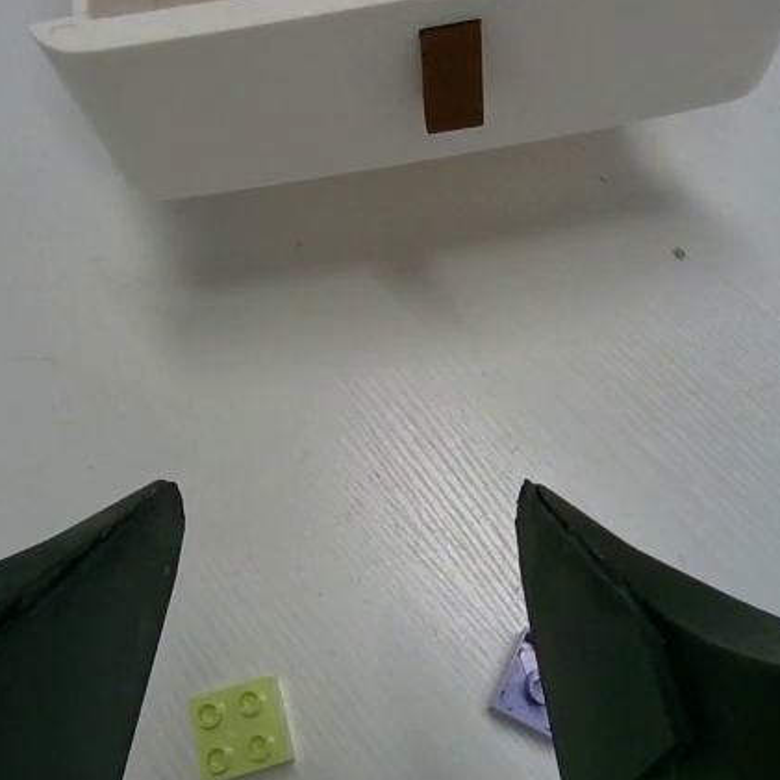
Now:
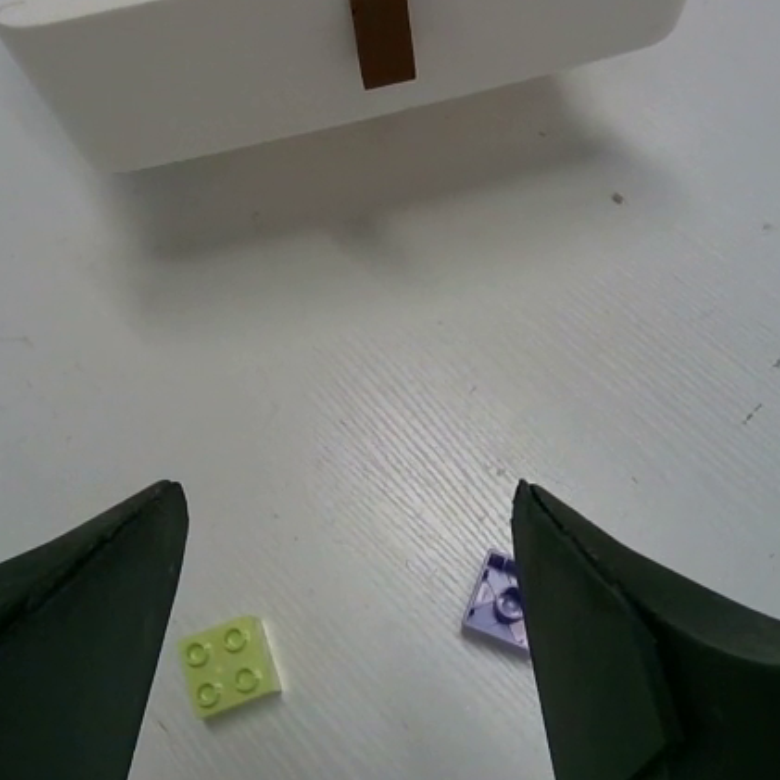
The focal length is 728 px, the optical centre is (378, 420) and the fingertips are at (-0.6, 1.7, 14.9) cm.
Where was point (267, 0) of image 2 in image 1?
[332, 38]
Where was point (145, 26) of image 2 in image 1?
[201, 57]
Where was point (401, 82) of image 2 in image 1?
[467, 127]
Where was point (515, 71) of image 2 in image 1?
[588, 122]
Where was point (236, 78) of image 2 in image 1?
[292, 115]
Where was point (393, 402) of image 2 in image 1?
[430, 456]
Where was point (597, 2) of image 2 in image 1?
[683, 56]
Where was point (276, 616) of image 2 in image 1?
[294, 676]
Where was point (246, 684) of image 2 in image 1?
[259, 753]
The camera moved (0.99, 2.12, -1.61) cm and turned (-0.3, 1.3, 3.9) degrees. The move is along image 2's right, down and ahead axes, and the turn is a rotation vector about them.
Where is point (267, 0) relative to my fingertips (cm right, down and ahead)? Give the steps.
In image 1: (332, 38)
Lens distortion: small
With the camera's turn undone = (332, 38) rotated by (0.3, -1.3, -3.9) degrees = (289, 37)
Disparity in y = 37 − 0 = 37 px
Pixels from centre = 37 − 420 = -383 px
Depth = (focal length × move down − pixels from centre × move ahead) ÷ disparity = (728 × 2.12 − (-383) × (-1.61)) ÷ 37 = (1543.36 − 616.63) ÷ 37 = 926.73 ÷ 37 = 25.0 cm
Right of the camera = (x − centre x) × depth ÷ focal length = (267 − 378) × 25.0 ÷ 728 = -3.8 cm
Down from the camera = (y − centre y) × depth ÷ focal length = (0 − 420) × 25.0 ÷ 728 = -14.4 cm
From the fingertips = (right, down, depth) − fingertips = (-3.8, -14.4, 25.0) − (-0.6, 1.7, 14.9) = (-3.2, -16.1, 10.1) cm
Between the fingers? no
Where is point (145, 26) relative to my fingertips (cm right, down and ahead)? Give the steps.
In image 1: (201, 57)
Lens distortion: small
With the camera's turn undone = (201, 57) rotated by (0.3, -1.3, -3.9) degrees = (158, 64)
Disparity in y = 64 − 26 = 38 px
Pixels from centre = 64 − 420 = -356 px
Depth = (focal length × move down − pixels from centre × move ahead) ÷ disparity = (728 × 2.12 − (-356) × (-1.61)) ÷ 38 = (1543.36 − 573.16) ÷ 38 = 970.2 ÷ 38 = 25.5 cm
Right of the camera ≈ -8.2 cm
Down from the camera ≈ -14.0 cm
From the fingertips = (right, down, depth) − fingertips = (-8.2, -14.0, 25.5) − (-0.6, 1.7, 14.9) = (-7.6, -15.7, 10.6) cm
Between the fingers? no
